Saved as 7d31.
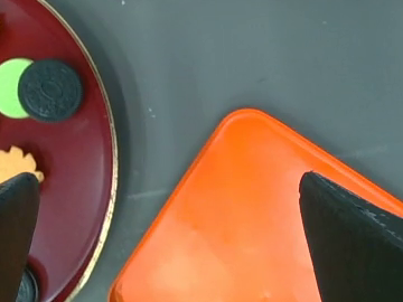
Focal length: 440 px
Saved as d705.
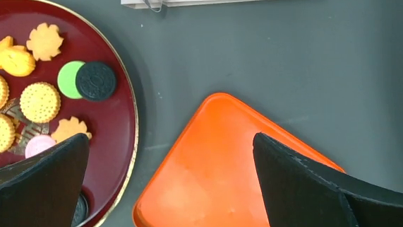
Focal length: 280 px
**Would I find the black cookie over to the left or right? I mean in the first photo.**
left

